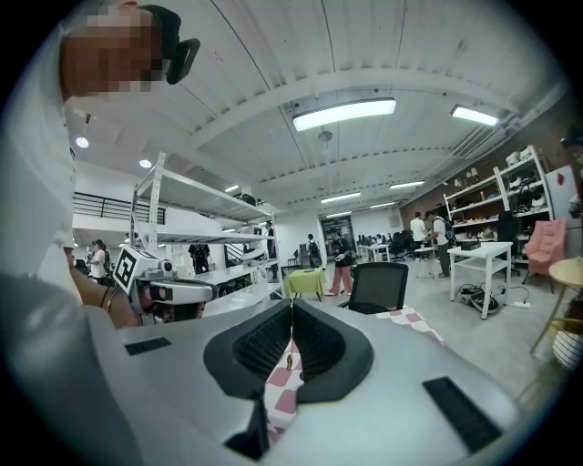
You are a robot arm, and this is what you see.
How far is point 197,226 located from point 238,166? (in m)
It's about 3.27m.
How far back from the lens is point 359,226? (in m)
Maybe 5.39m.
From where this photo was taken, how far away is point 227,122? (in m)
It's 1.30m away.
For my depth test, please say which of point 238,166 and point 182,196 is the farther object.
My answer is point 238,166.
